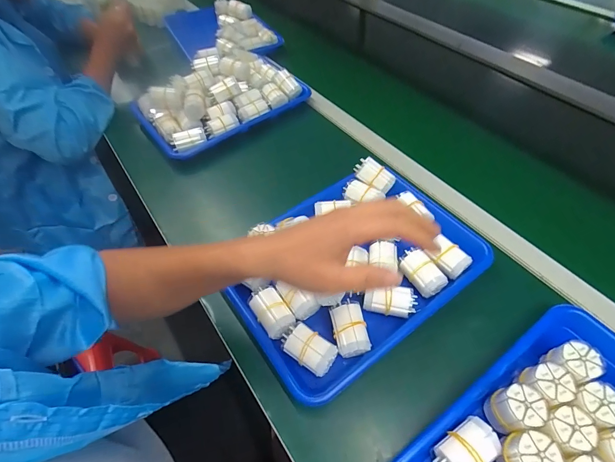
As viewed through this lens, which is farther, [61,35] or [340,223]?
[61,35]

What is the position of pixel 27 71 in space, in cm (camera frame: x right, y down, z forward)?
(-57.2, -32.6, 70.4)

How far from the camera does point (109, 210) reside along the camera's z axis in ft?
3.007

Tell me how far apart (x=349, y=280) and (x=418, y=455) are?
0.208m

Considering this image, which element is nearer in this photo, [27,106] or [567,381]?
[567,381]

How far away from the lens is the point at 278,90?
72.1 centimetres

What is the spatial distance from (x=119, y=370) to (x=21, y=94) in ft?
1.715

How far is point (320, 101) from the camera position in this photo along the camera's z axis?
0.769m

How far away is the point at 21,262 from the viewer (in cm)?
33.4

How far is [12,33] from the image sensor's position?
2.438ft

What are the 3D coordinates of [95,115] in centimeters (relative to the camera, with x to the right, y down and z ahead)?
(-46.2, -25.1, 75.1)

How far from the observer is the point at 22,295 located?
0.294m

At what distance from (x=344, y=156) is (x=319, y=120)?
0.095 metres

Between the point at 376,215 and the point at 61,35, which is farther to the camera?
the point at 61,35

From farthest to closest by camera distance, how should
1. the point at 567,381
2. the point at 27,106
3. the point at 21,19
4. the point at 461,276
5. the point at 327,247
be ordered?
the point at 21,19, the point at 27,106, the point at 461,276, the point at 567,381, the point at 327,247

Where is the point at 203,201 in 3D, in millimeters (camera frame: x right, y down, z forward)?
(-220, -62, 734)

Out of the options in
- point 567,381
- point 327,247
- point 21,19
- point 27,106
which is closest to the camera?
point 327,247

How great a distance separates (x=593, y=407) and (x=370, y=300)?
23.7 centimetres

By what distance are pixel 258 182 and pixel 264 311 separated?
0.351 m

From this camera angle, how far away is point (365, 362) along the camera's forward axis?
40.0 centimetres

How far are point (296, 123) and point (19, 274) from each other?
20.66 inches

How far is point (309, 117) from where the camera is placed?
71.4cm

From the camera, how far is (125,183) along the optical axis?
0.869 metres
